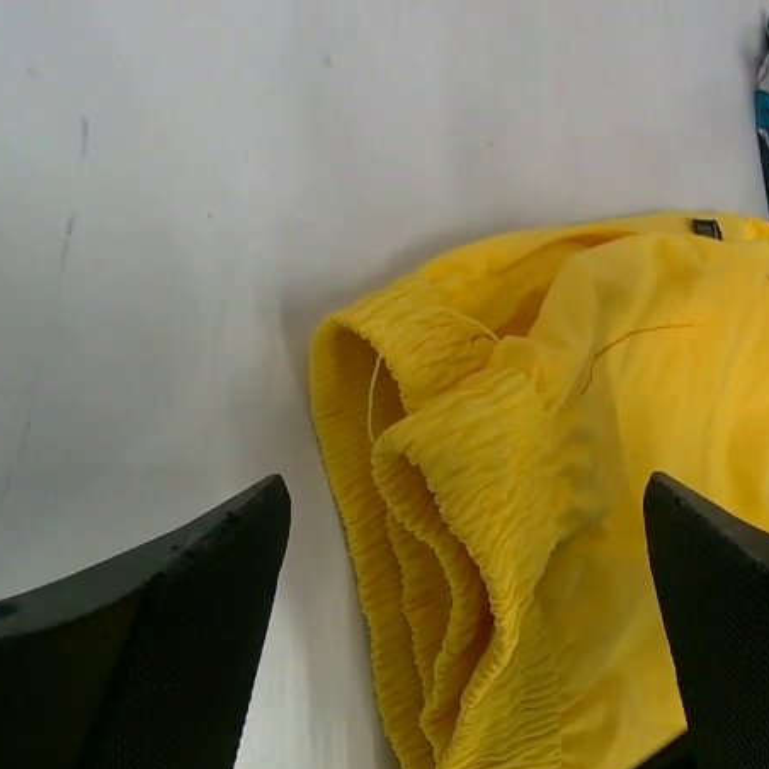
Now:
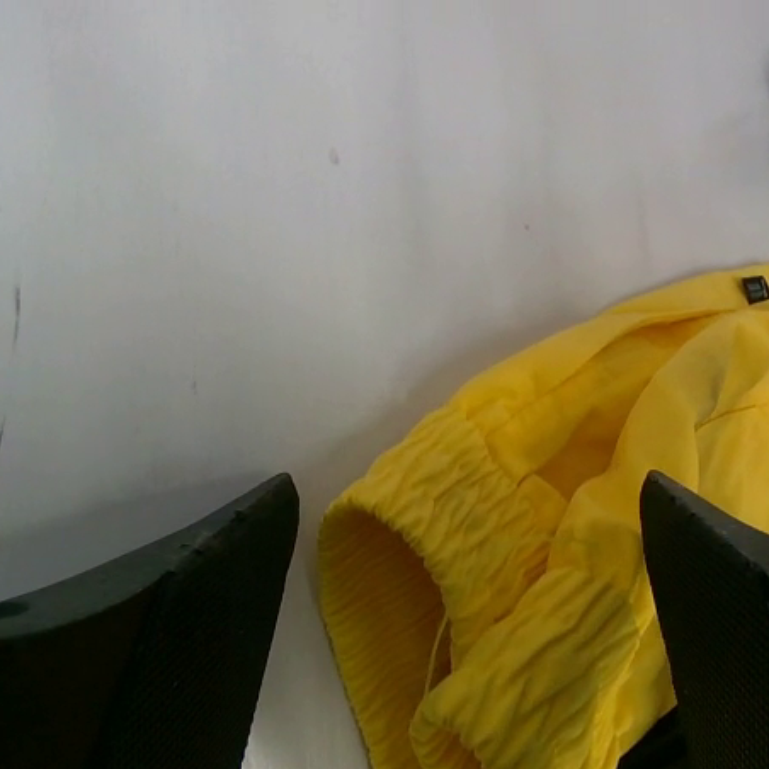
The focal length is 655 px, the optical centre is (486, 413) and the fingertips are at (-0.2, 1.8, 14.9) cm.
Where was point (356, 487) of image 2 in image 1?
[338, 312]
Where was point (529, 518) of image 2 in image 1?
[475, 362]
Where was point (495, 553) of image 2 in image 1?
[443, 373]
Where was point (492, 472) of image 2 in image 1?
[448, 323]
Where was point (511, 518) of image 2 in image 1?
[460, 357]
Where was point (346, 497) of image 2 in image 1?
[330, 317]
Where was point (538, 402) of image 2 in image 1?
[489, 280]
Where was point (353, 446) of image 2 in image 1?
[339, 296]
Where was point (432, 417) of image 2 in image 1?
[402, 279]
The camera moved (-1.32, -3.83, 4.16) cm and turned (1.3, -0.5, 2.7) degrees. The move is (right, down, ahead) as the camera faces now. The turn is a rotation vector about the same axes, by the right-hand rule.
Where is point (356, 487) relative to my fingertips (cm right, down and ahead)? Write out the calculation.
In image 1: (338, 312)
Lens distortion: small
Without the rotation = (338, 312) rotated by (-1.3, 0.5, -2.7) degrees = (340, 334)
Disparity in y = 334 − 487 = -153 px
Pixels from centre = 334 − 413 = -79 px
Depth = (focal length × move down − pixels from centre × move ahead) ÷ disparity = (655 × (-3.83) − (-79) × 4.16) ÷ (-153) = (-2508.65 − (-328.64)) ÷ (-153) = -2180.01 ÷ (-153) = 14.2 cm
Right of the camera = (x − centre x) × depth ÷ focal length = (356 − 486) × 14.2 ÷ 655 = -2.8 cm
Down from the camera = (y − centre y) × depth ÷ focal length = (487 − 413) × 14.2 ÷ 655 = 1.6 cm
From the fingertips = (right, down, depth) − fingertips = (-2.8, 1.6, 14.2) − (-0.2, 1.8, 14.9) = (-2.6, -0.2, -0.7) cm
If I closed now, would that point be between the fingertips? maybe
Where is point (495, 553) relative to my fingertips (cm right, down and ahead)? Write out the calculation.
In image 1: (443, 373)
Lens distortion: small
Without the rotation = (443, 373) rotated by (-1.3, 0.5, -2.7) degrees = (447, 390)
Disparity in y = 390 − 553 = -163 px
Pixels from centre = 390 − 413 = -23 px
Depth = (focal length × move down − pixels from centre × move ahead) ÷ disparity = (655 × (-3.83) − (-23) × 4.16) ÷ (-163) = (-2508.65 − (-95.68)) ÷ (-163) = -2412.97 ÷ (-163) = 14.8 cm
Right of the camera = (x − centre x) × depth ÷ focal length = (495 − 486) × 14.8 ÷ 655 = 0.2 cm
Down from the camera = (y − centre y) × depth ÷ focal length = (553 − 413) × 14.8 ÷ 655 = 3.2 cm
From the fingertips = (right, down, depth) − fingertips = (0.2, 3.2, 14.8) − (-0.2, 1.8, 14.9) = (0.4, 1.4, -0.1) cm
If I closed now, would that point be between the fingertips? yes
